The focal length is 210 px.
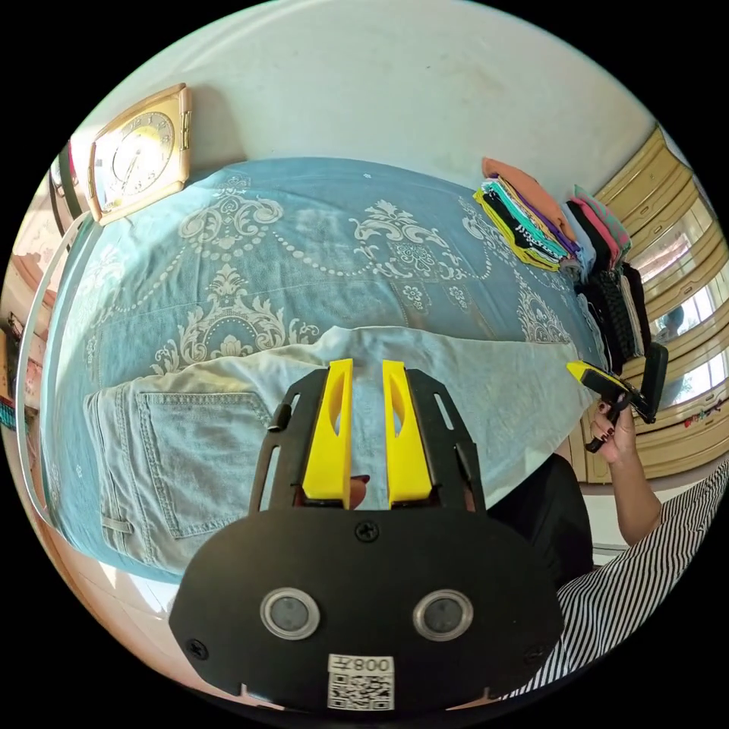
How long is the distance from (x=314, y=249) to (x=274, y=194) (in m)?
0.257

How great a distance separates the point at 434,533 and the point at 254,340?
1.170ft

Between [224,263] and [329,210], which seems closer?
[224,263]

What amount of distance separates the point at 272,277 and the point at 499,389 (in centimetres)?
50.3

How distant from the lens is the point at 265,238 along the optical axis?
378 mm

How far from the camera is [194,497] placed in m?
0.206

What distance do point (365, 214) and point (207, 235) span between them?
1.295ft

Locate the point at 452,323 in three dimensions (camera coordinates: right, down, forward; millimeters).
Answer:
(182, -100, 436)

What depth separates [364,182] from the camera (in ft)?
1.698

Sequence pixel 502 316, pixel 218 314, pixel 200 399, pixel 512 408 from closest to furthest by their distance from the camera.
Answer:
pixel 200 399
pixel 218 314
pixel 512 408
pixel 502 316

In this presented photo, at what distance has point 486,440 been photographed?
35.0 centimetres

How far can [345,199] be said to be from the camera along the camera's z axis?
0.473 meters

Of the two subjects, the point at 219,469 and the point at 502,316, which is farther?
the point at 502,316

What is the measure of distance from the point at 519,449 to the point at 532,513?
192 mm

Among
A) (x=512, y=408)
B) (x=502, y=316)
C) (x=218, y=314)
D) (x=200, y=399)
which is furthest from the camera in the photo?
(x=502, y=316)

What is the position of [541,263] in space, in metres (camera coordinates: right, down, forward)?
(0.762, -0.470, 0.690)

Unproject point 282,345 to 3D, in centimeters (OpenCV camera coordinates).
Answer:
(-14.2, -4.1, 33.2)

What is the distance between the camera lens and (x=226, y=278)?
0.334 m

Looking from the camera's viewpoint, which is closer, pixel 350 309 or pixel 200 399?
pixel 200 399

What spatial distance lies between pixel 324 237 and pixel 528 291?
67.1 centimetres

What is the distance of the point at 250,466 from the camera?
252 mm

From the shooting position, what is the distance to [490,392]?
38.2 centimetres

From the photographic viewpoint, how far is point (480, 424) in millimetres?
355
